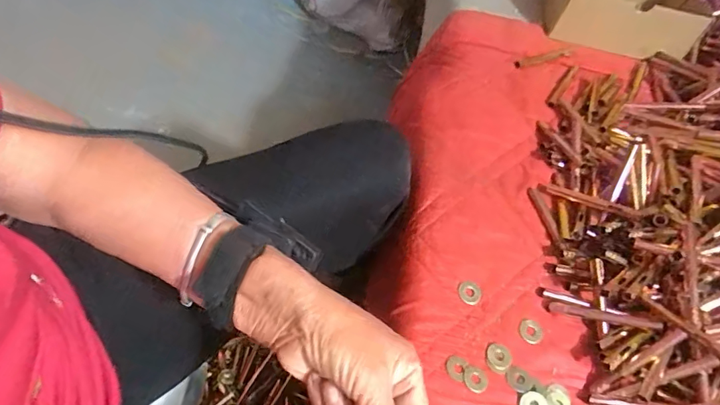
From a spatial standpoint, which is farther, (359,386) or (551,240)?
(551,240)

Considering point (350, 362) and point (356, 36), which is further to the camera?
point (356, 36)

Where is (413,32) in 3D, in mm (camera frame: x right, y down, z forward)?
(127, -405, 1176)

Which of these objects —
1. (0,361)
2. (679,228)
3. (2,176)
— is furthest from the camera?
(679,228)

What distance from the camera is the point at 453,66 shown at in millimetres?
605

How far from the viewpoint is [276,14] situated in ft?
4.098

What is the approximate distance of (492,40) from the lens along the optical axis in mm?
634

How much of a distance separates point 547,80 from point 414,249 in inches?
12.05

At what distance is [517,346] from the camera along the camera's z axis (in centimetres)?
42.3

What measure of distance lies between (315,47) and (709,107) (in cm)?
86.9

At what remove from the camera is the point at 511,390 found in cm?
40.0

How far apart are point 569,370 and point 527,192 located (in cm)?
18.1

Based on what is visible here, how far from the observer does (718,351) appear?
0.392 metres

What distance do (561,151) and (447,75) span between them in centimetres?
16.4

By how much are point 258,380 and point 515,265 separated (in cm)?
36.7

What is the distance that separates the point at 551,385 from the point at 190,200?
1.088ft

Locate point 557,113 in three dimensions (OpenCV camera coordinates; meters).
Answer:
(0.232, -0.104, 0.579)

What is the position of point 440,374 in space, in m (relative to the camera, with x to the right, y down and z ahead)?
(0.067, 0.143, 0.395)

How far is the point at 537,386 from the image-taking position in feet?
1.328

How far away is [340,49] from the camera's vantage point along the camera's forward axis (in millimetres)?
1196

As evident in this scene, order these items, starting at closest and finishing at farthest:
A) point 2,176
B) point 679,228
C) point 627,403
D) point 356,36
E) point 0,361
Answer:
point 0,361 → point 2,176 → point 627,403 → point 679,228 → point 356,36

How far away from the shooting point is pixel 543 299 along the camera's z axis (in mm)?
453
